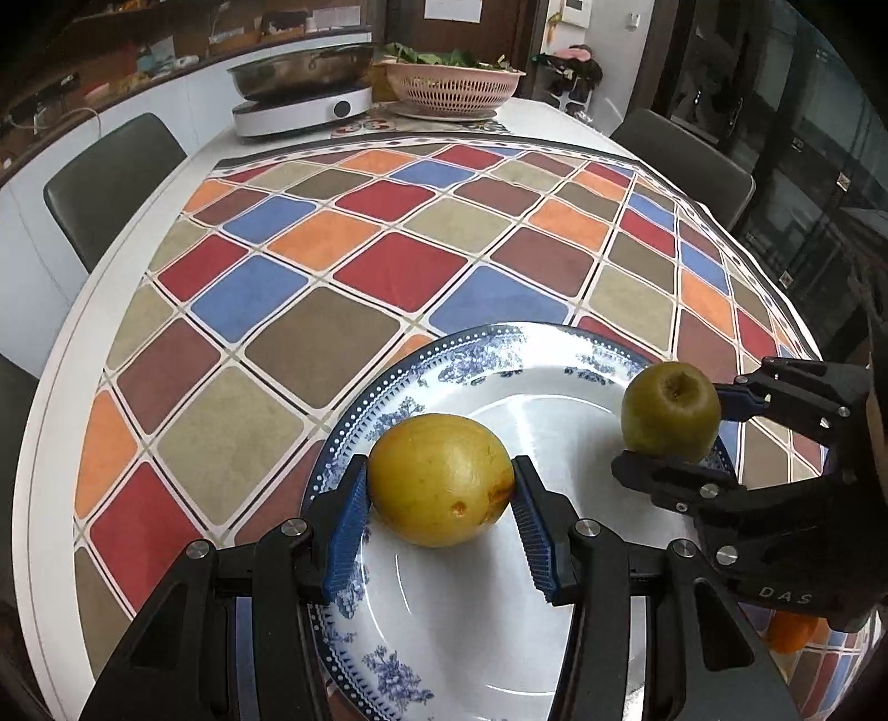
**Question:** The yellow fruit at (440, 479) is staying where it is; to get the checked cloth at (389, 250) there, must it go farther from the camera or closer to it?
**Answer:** closer

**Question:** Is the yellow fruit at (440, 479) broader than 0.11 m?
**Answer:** no

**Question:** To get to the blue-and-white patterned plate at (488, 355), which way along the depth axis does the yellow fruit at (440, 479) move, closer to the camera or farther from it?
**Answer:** farther

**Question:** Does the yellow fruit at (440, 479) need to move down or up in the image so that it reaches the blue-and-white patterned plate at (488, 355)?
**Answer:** up

